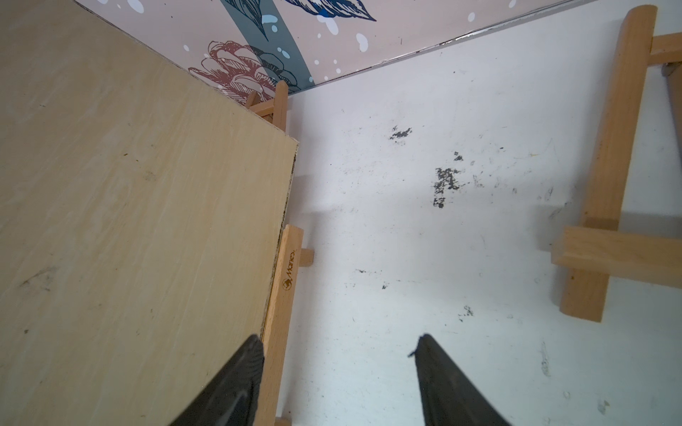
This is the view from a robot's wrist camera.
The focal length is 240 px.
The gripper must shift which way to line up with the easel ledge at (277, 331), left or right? left
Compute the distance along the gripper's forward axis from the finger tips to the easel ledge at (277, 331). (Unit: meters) 0.091
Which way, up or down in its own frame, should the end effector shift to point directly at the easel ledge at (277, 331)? down
